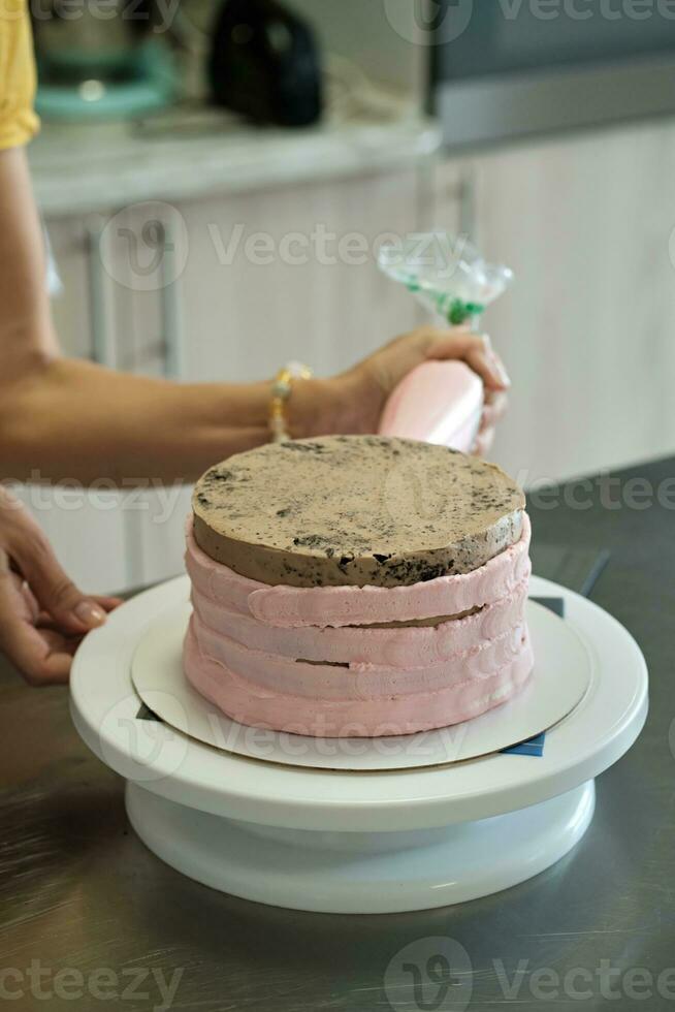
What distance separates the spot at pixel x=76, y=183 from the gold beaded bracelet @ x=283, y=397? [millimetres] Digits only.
571
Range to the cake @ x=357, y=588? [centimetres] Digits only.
96.0
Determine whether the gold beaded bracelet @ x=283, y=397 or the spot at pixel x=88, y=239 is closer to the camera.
gold beaded bracelet @ x=283, y=397
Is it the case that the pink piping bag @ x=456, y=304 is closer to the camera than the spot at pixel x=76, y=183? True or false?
True
